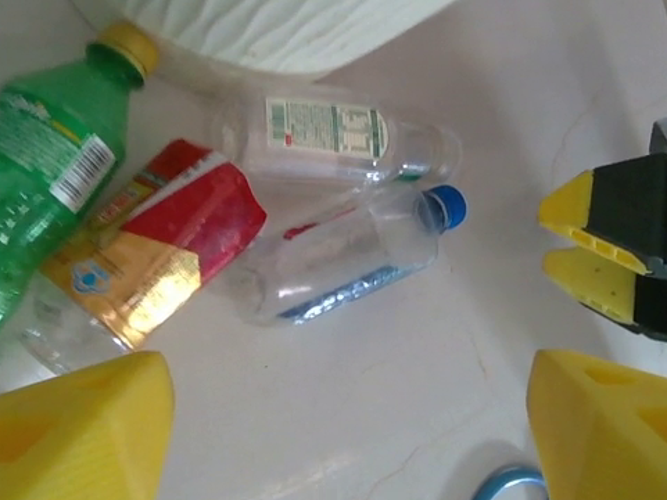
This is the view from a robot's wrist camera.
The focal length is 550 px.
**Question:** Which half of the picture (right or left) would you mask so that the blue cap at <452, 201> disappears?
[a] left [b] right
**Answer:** b

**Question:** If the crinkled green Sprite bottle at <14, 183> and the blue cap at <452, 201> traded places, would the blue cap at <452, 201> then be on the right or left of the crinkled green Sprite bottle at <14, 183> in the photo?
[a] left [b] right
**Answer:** a

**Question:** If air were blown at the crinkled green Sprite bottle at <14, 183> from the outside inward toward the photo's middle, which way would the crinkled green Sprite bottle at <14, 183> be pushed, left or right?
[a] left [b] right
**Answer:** b

